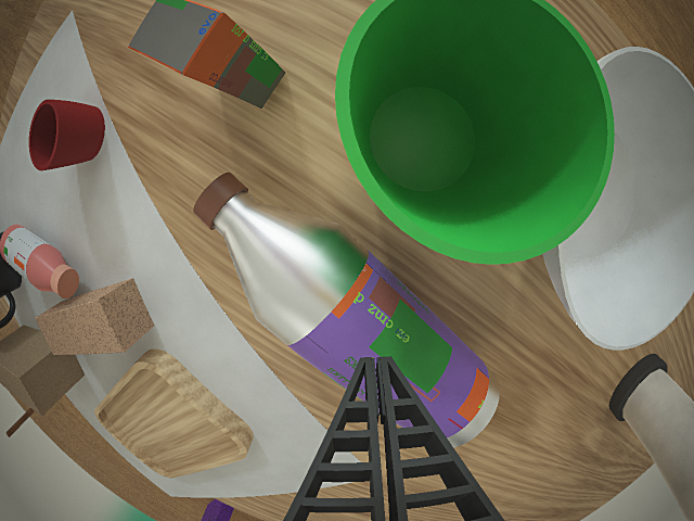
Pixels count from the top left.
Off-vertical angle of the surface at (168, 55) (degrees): 90
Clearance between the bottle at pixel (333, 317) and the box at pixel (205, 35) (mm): 39
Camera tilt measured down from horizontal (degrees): 71
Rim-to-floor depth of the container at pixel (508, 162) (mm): 107
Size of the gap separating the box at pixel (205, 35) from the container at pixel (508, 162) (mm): 53
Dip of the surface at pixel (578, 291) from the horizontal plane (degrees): 59
